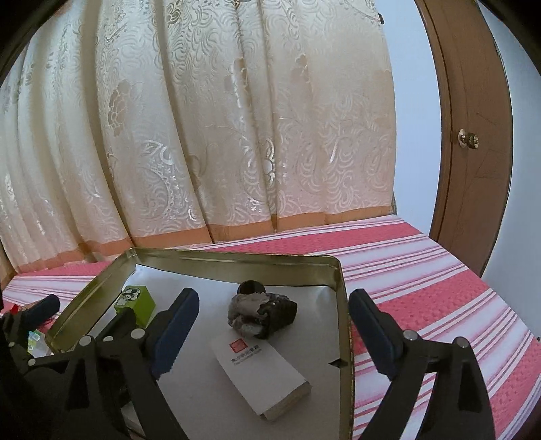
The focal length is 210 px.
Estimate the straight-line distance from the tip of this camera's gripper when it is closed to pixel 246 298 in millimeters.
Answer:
31

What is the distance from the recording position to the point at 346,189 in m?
0.357

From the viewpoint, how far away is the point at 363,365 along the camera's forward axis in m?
0.142

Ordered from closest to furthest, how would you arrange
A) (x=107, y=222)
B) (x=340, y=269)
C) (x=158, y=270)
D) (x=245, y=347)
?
(x=245, y=347) → (x=340, y=269) → (x=158, y=270) → (x=107, y=222)

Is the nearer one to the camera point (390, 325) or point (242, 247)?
point (390, 325)

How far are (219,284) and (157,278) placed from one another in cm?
9.7

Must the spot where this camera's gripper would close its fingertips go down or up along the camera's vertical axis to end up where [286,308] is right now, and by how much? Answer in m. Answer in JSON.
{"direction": "down", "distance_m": 0.026}

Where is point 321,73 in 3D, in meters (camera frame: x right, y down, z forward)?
(0.073, -0.240, 0.239)

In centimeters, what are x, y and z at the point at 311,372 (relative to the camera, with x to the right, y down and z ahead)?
(3.1, 11.1, 13.6)

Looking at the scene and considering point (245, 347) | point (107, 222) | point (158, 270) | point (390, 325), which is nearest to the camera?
point (390, 325)

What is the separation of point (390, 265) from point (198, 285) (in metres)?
0.262

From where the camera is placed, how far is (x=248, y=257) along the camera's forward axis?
0.230 meters

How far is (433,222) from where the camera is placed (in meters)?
0.519

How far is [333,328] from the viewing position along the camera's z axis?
0.173 meters

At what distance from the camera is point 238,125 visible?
26.5 centimetres

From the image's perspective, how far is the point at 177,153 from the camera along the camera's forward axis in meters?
0.270

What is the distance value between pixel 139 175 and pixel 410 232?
1.594ft

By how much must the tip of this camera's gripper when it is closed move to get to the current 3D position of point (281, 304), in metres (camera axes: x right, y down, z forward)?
(0.006, 0.018, 0.025)

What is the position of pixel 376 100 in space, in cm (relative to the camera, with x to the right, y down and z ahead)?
(17.4, -22.4, 26.6)

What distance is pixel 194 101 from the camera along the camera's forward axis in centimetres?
25.5

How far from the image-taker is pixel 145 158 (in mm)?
263

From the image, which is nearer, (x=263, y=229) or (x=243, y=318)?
(x=243, y=318)

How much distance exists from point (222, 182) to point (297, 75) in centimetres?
20.2

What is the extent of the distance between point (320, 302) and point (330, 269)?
0.118 feet

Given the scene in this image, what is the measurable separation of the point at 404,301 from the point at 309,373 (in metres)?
0.141

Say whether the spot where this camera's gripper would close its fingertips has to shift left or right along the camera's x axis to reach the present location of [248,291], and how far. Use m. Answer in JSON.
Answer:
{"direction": "left", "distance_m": 0.022}

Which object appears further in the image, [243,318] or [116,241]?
[116,241]
